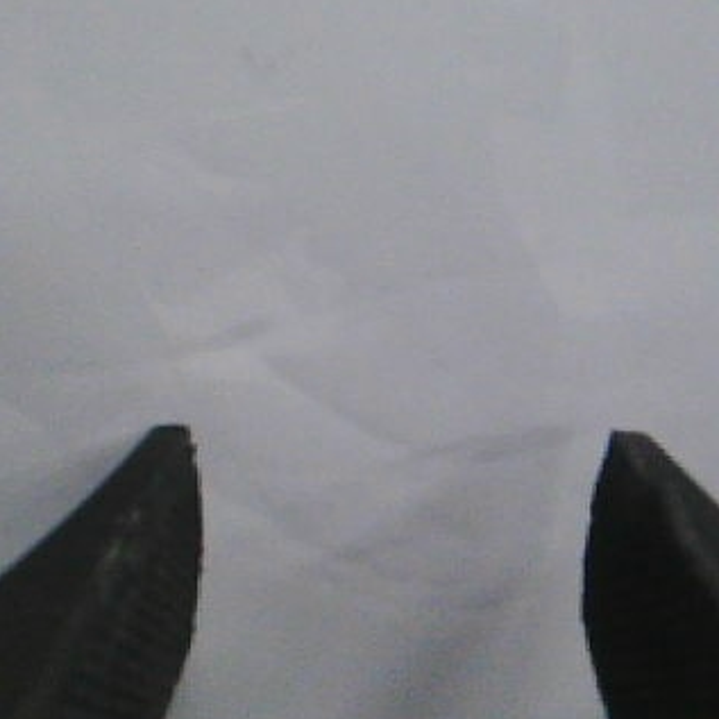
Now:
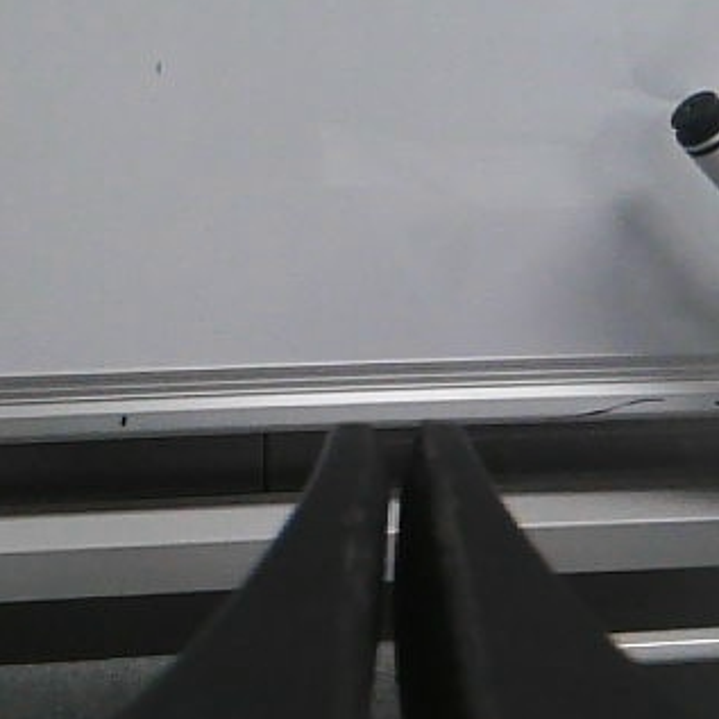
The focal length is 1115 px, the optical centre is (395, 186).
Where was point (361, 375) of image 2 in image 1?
out of view
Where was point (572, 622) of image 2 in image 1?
on the gripper
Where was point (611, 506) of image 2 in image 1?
out of view
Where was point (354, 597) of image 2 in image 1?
on the gripper
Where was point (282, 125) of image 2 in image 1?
out of view
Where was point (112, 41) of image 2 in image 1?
out of view
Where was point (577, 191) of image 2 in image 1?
out of view
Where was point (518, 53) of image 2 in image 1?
out of view
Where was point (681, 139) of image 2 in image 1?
out of view
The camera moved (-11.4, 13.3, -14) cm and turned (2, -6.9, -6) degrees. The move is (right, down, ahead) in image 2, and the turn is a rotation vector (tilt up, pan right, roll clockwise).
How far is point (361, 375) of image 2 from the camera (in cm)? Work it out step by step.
In image 1: out of view, so can't triangulate
Depth by eye ≈ 30.7 cm
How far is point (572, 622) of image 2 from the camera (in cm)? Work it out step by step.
In image 1: it moves with the camera, so can't triangulate
Depth by eye ≈ 7.7 cm
